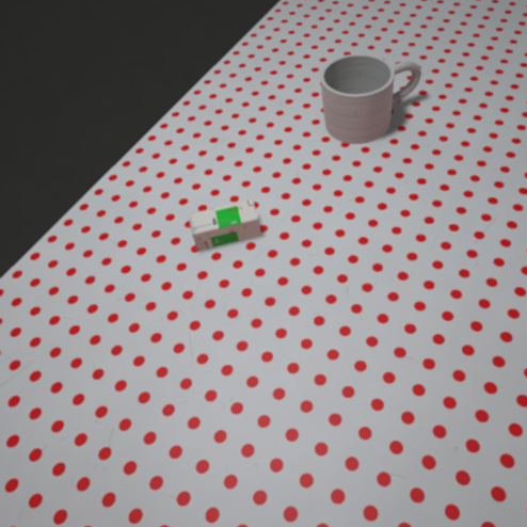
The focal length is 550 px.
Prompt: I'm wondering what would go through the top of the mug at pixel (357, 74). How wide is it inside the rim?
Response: 6.8 centimeters

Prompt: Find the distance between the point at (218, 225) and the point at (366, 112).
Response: 19.1 centimeters

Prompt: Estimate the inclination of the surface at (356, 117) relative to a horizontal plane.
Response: 88°

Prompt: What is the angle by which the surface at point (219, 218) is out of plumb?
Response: 90°

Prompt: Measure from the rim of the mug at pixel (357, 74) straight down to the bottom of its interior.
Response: 5.9 centimeters

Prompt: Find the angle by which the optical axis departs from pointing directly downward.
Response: 38°

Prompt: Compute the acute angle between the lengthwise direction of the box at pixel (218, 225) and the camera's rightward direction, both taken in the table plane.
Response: 12°

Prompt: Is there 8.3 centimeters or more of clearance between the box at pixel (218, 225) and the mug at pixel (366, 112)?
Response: Yes

